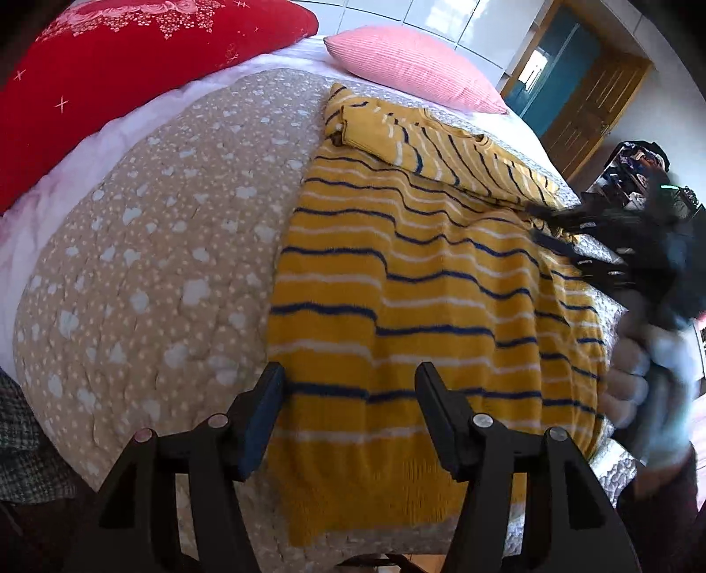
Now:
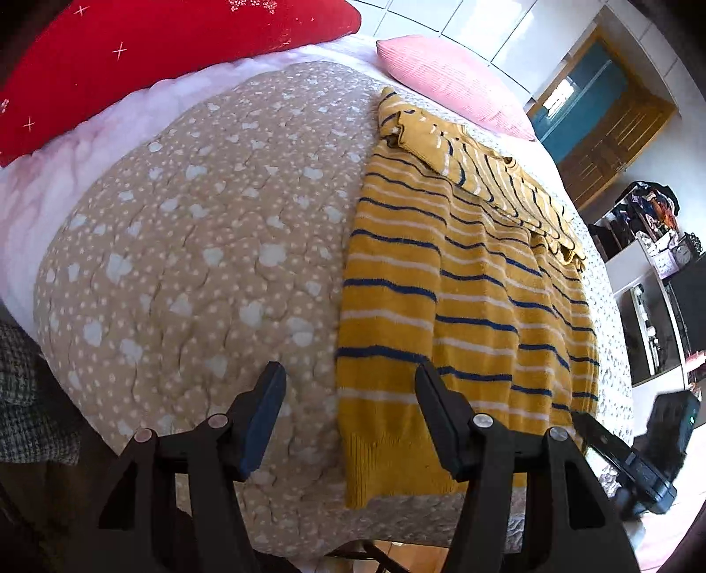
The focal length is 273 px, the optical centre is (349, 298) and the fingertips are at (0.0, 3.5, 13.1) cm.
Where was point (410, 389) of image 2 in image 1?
[341, 427]
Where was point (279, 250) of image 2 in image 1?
[202, 285]
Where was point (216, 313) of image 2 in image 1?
[144, 359]
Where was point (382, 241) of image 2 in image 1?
[311, 255]
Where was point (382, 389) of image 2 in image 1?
[308, 430]
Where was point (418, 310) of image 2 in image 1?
[350, 332]
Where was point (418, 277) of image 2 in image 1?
[351, 293]
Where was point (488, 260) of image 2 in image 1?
[450, 252]
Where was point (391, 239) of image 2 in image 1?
[322, 251]
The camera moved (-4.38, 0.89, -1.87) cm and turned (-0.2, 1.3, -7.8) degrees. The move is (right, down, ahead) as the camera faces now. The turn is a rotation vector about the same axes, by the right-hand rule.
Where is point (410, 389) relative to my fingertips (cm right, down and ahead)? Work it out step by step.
Same point in image 1: (341, 427)
Lens distortion: small
Without the rotation = (341, 427) rotated by (0.2, -1.3, 7.8) degrees = (317, 423)
Disparity in x = 317 - 410 = -93 px
Pixels from centre = 317 - 349 = -32 px
Depth = (focal length * move right - pixels from centre * move ahead) / disparity = (273 * (-4.38) - (-32) * (-1.87)) / (-93) = (-1195.74 - 59.84) / (-93) = -1255.58 / (-93) = 13.5 cm
Right of the camera ≈ 3.2 cm
Down from the camera ≈ 4.8 cm
From the fingertips = (right, down, depth) - fingertips = (3.2, 4.8, 13.5) - (0.0, 3.5, 13.1) = (3.2, 1.3, 0.4) cm
Between the fingers? maybe
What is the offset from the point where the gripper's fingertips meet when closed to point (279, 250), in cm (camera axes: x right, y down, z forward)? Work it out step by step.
Same point in image 1: (202, 285)
Lens distortion: too large to triangulate
Depth by eye ≈ 15.7 cm
Right of the camera ≈ -4.2 cm
Down from the camera ≈ -2.9 cm
From the fingertips = (right, down, depth) - fingertips = (-4.2, -2.9, 15.7) - (0.0, 3.5, 13.1) = (-4.2, -6.4, 2.6) cm
Between the fingers? no
